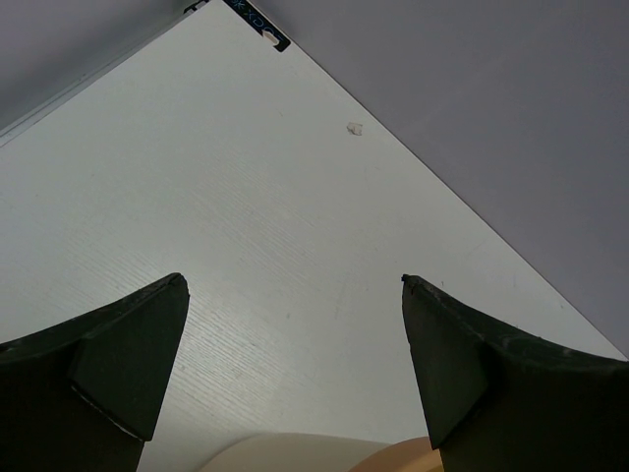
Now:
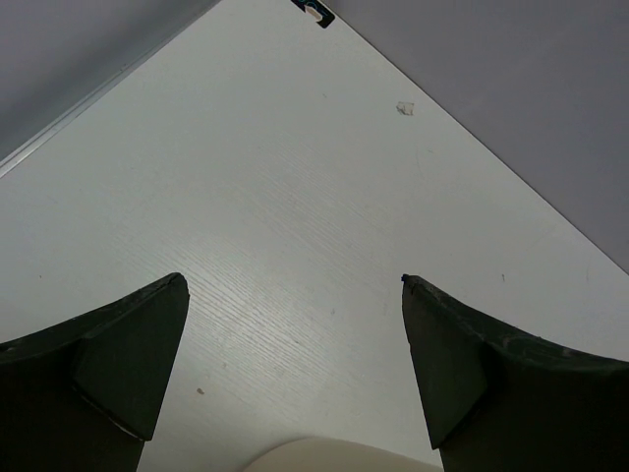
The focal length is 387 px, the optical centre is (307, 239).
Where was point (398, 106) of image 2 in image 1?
[348, 127]
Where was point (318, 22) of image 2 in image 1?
[275, 46]
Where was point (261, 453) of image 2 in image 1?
[219, 453]
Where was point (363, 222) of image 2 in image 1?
[316, 232]
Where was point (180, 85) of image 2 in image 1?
[141, 97]
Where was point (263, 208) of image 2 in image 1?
[222, 218]
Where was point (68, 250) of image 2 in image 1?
[24, 254]
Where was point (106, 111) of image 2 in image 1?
[66, 119]
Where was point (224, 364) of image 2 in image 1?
[183, 366]
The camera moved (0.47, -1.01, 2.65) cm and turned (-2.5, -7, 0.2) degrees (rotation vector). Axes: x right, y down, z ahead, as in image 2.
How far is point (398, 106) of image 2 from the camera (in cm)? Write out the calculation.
Match in image 1: (348, 127)
Lens distortion: small
Without the rotation = (348, 127) rotated by (2.5, 7, -0.2) degrees = (397, 106)
Parallax in x = 397 − 398 = -1 px, too small to triangulate
Depth by eye ≈ 53.0 cm
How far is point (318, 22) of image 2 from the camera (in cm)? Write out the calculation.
Match in image 1: (275, 46)
Lens distortion: small
Without the rotation = (275, 46) rotated by (2.5, 7, -0.2) degrees = (321, 25)
Parallax in x = 321 − 318 = 3 px, too small to triangulate
Depth by eye ≈ 52.0 cm
